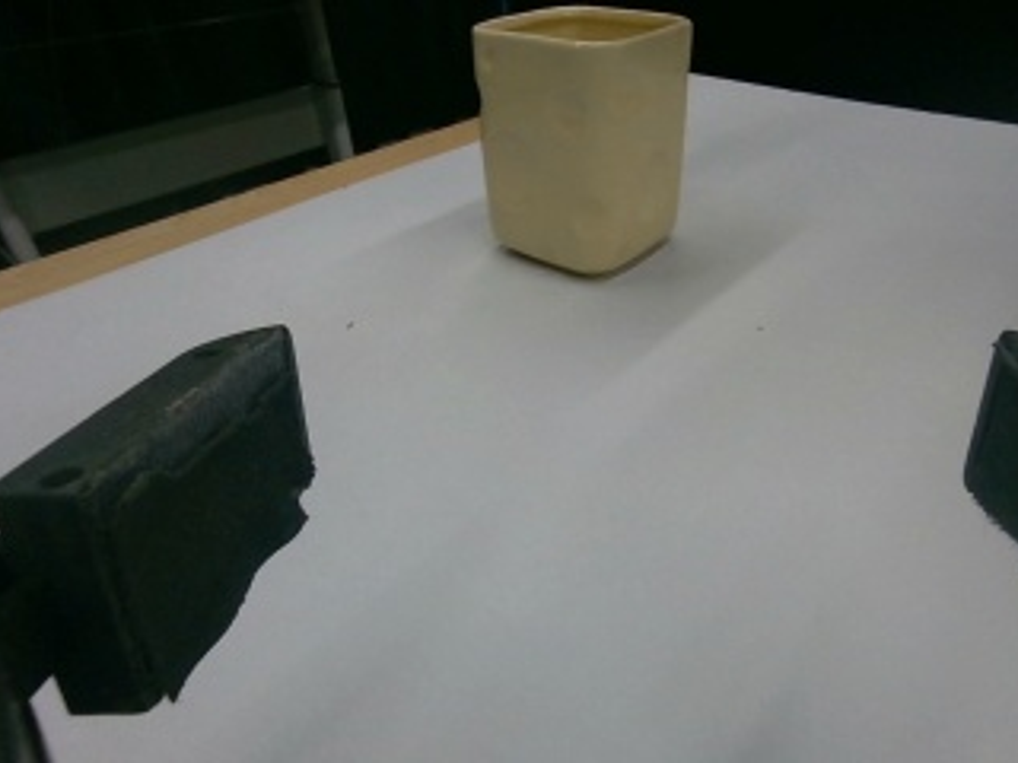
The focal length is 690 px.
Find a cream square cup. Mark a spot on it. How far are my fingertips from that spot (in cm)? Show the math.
Where the fingertips would meet: pixel (651, 421), depth ≈ 11.2 cm
Cream square cup: pixel (580, 65), depth ≈ 28.1 cm
Forward = object depth − fingertip depth = 28.1 − 11.2 = 16.9 cm
Right of the fingertips ≈ -1.3 cm
Down from the fingertips ≈ -13.6 cm
Total distance = √(forward² + right² + down²) = √(16.9² + (-1.3)² + (-13.6)²) = 21.7 cm
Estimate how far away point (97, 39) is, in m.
1.32
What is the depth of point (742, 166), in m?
0.47
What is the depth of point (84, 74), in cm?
132.4
